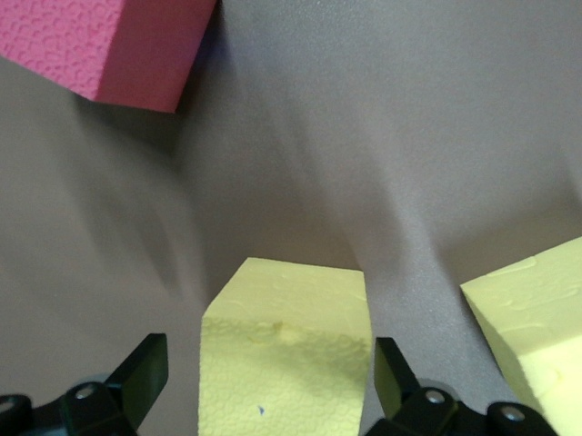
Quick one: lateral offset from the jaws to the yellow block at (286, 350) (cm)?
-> Right by 0.8 centimeters
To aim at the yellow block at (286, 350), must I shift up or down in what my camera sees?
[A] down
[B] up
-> B
